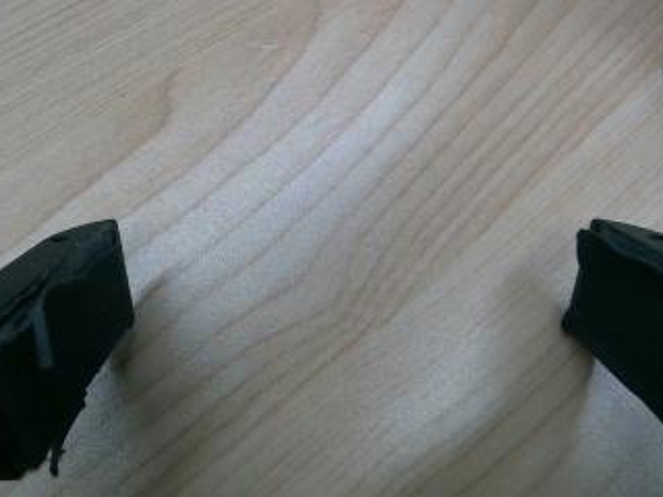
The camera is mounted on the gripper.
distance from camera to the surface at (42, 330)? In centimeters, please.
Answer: about 6.0 centimeters
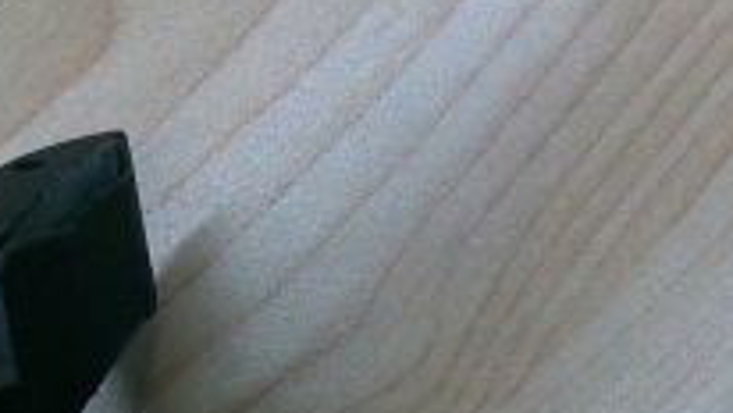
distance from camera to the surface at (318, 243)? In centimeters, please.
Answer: about 10.0 centimeters
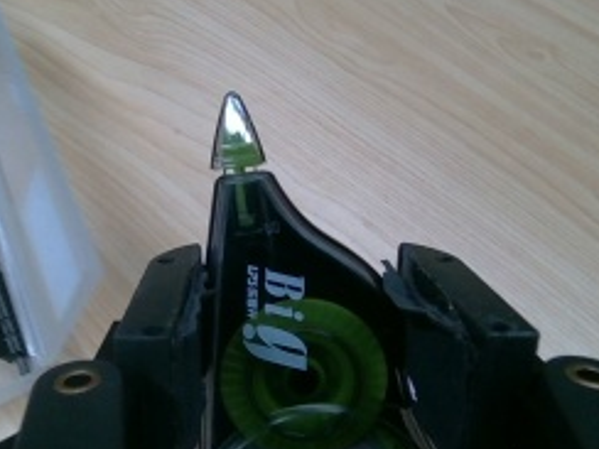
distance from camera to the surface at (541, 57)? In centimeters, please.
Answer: about 32.8 centimeters
